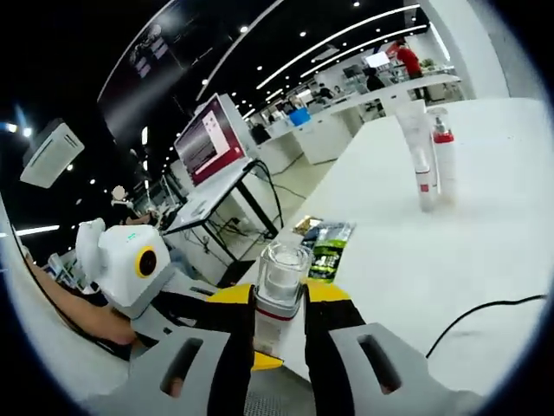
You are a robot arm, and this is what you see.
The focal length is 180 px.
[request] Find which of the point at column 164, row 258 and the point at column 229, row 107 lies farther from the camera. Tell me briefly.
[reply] The point at column 229, row 107 is farther.
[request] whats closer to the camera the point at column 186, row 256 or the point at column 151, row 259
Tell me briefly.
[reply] I'd say the point at column 151, row 259.
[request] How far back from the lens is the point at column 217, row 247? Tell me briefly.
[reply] Approximately 1.65 m.
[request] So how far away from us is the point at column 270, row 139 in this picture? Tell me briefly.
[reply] It's 3.36 m away.
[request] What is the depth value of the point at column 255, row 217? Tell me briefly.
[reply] Somewhere near 2.06 m.
